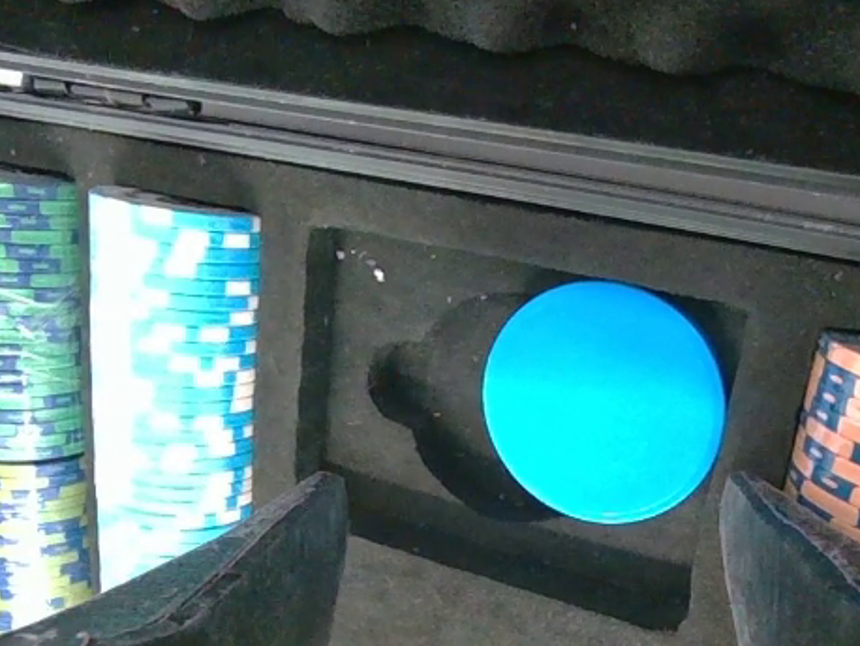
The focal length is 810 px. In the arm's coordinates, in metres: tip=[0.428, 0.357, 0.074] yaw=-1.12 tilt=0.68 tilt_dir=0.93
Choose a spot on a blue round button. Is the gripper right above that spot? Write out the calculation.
Blue round button: at (603, 380)
Spot straight below the gripper: (563, 454)
Gap right in the image: about 0.008 m
Gap up in the image: about 0.016 m
Image right, in the arm's axes = (cos(yaw), sin(yaw)) = (cos(-1.12), sin(-1.12)) = (0.436, -0.900)
Image up, in the arm's axes = (-sin(yaw), cos(yaw)) = (0.900, 0.436)
Move = gap right * image right + gap up * image up = 0.008 * (0.436, -0.900) + 0.016 * (0.900, 0.436) = (0.018, 0.000) m
Target = tip + move = (0.428, 0.357) + (0.018, 0.000) = (0.446, 0.357) m
Length of the move = sqrt(0.018^2 + 0.000^2) = 0.018 m
Lined up (within 0.02 m)? 0.018 < 0.02, so yes
